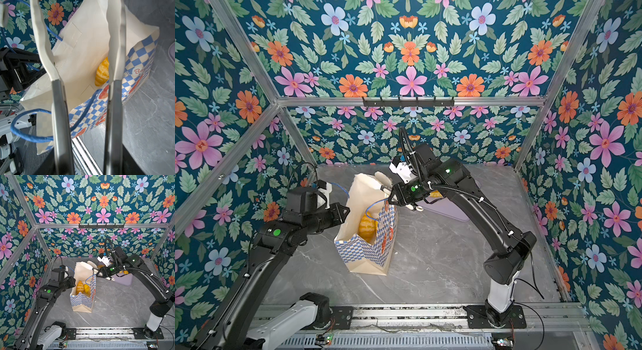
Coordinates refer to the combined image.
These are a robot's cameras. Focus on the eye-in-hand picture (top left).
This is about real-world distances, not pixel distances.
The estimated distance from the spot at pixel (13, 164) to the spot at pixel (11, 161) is 4.0 cm.
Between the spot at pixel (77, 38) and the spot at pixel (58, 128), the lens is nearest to the spot at pixel (58, 128).
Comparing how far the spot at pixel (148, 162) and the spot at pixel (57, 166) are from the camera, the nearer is the spot at pixel (57, 166).
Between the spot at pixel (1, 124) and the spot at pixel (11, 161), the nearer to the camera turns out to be the spot at pixel (1, 124).
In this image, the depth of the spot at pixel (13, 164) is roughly 65.6 cm.
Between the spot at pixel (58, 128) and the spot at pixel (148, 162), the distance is 40.0 cm.
